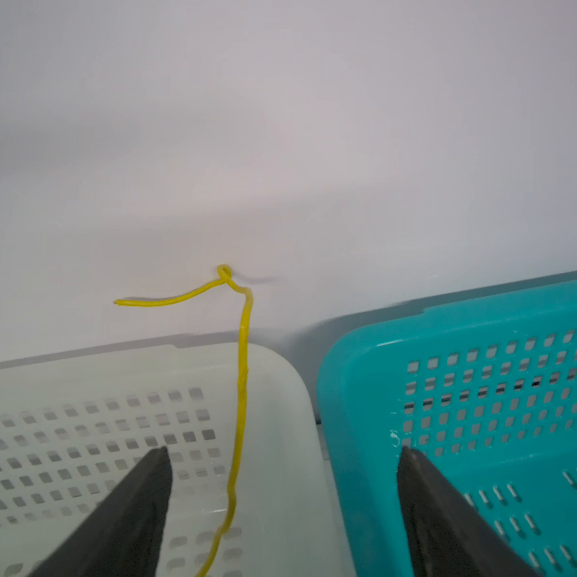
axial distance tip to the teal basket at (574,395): 0.08 m
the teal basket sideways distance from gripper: 0.17 m to the right
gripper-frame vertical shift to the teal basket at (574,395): 0.05 m down
